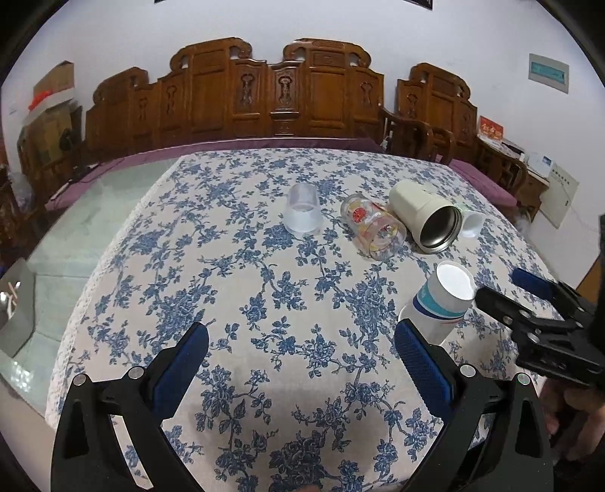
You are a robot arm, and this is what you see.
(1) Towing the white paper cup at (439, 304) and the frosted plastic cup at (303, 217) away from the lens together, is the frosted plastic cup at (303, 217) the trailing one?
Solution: no
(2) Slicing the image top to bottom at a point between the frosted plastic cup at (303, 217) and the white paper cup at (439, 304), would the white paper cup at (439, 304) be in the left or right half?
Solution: right
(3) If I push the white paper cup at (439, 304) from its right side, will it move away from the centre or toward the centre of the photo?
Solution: toward the centre
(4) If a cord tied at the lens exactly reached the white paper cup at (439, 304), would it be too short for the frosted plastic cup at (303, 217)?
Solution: yes
